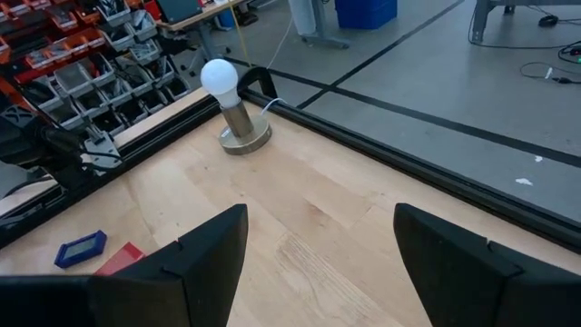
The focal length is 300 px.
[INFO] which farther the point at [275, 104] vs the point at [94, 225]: The point at [275, 104]
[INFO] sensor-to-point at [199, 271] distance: 65 mm
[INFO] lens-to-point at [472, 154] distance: 1477 mm
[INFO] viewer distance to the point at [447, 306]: 75 mm
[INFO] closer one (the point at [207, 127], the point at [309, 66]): The point at [207, 127]
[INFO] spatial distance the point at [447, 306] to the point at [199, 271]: 63 mm
